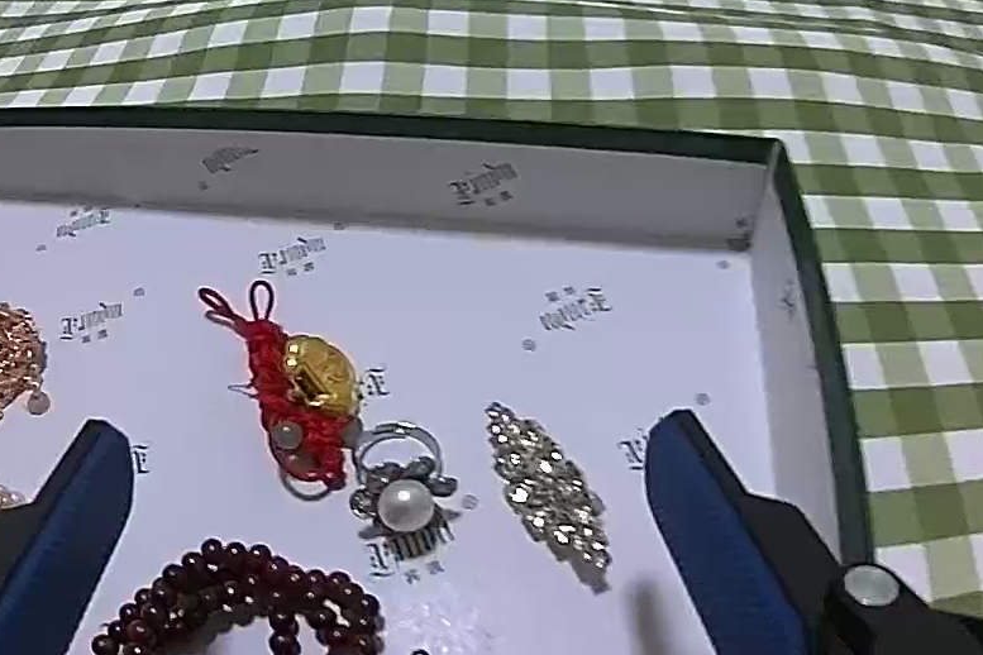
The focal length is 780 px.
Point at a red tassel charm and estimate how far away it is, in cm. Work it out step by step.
Position in the image: (300, 378)
Endpoints: (254, 395), (343, 355)
Apparent size = sqrt((343 - 254)^2 + (395 - 355)^2) = 98 px
Actual size ≈ 2.2 cm
Distance from the camera = focal length * actual size / apparent size = 780 * 2.2 / 98 = 17.5 cm
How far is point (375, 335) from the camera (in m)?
0.191
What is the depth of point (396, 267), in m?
0.207
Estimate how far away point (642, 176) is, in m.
0.192
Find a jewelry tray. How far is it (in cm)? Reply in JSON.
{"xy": [596, 281], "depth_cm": 19.6}
